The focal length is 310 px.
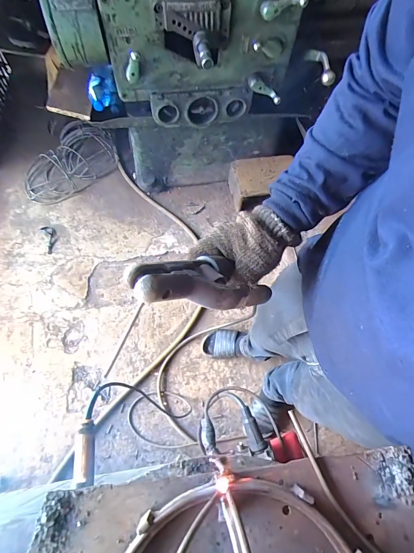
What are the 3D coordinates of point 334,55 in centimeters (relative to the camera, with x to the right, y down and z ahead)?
(43.6, -75.6, 104.6)

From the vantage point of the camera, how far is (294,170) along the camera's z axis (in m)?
0.37

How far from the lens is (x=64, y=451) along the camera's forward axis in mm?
1013

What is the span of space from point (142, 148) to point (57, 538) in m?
1.28

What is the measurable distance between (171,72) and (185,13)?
6.39 inches

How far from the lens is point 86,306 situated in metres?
1.21

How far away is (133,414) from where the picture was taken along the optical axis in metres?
1.05

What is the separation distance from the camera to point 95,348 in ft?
3.72

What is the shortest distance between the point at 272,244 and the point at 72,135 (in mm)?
1368

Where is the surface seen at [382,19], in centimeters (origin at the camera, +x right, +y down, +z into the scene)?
(15.2, -22.4, 26.6)

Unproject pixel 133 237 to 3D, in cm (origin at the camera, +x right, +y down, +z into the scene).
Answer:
(-32.0, -17.0, 133.0)

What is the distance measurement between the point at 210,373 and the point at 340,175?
3.014ft

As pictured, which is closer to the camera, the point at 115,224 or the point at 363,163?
the point at 363,163

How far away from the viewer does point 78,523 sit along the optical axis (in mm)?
260

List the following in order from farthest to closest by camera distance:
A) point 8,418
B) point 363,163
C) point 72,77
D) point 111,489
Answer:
point 72,77 > point 8,418 > point 363,163 > point 111,489

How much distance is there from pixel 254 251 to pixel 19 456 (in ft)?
3.68

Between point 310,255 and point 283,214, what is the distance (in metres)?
0.10

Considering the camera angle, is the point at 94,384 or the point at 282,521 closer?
the point at 282,521

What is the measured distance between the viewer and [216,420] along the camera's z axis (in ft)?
3.46

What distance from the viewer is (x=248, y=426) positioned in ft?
2.36

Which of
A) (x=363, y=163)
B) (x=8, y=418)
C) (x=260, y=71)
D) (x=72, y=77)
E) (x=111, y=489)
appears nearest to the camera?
(x=111, y=489)

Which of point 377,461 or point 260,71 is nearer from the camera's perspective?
point 377,461

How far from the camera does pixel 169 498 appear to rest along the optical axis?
27.1 centimetres
